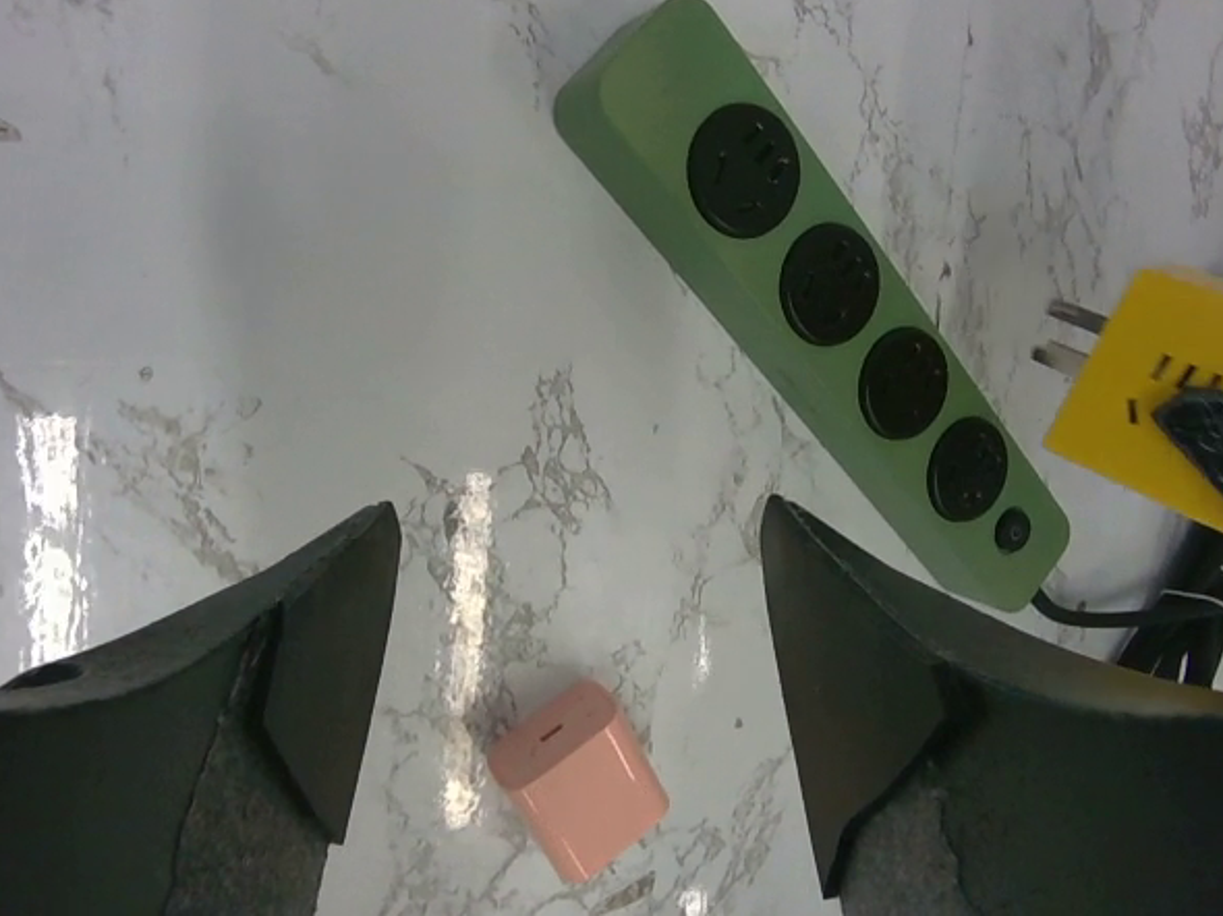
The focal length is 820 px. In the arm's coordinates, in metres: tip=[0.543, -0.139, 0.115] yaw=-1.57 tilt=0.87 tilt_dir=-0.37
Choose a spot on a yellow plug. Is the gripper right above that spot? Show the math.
Yellow plug: at (1170, 336)
Going straight down, the gripper lands at: (449, 459)
Gap right in the picture ≈ 0.184 m
Gap up in the picture ≈ 0.036 m
Picture right, in the arm's axes = (cos(yaw), sin(yaw)) = (cos(-1.57), sin(-1.57)) = (0.001, -1.000)
Picture up, in the arm's axes = (-sin(yaw), cos(yaw)) = (1.000, 0.001)
Move = gap right × picture right + gap up × picture up = 0.184 × (0.001, -1.000) + 0.036 × (1.000, 0.001) = (0.036, -0.184) m
Target = tip + move = (0.543, -0.139) + (0.036, -0.184) = (0.579, -0.323) m
Length of the move = √(0.036² + (-0.184)²) = 0.187 m
Lined up (within 0.02 m)? 0.187 ≥ 0.02, so no
